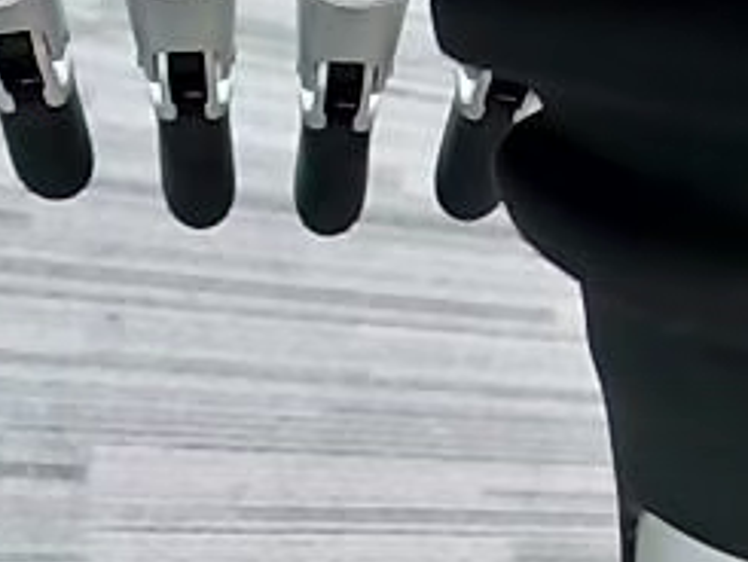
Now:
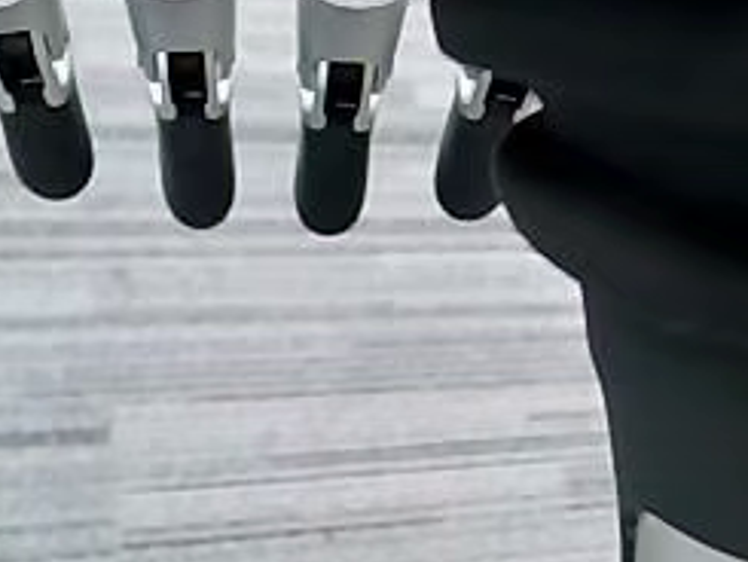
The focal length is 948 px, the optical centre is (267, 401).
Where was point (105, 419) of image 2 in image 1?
[84, 457]
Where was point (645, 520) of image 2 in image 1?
on the gripper
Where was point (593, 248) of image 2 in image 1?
on the gripper
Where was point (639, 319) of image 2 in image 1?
on the gripper
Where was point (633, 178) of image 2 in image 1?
on the gripper
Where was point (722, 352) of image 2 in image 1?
on the gripper
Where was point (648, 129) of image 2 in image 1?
on the gripper
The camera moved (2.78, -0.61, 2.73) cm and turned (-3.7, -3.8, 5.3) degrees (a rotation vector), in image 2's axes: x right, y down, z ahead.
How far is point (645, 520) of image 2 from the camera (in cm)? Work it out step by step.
Same point in image 1: it moves with the camera, so can't triangulate
Depth by eye ≈ 7.7 cm
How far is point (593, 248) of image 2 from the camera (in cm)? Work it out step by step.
Same point in image 1: it moves with the camera, so can't triangulate
Depth by eye ≈ 6.5 cm
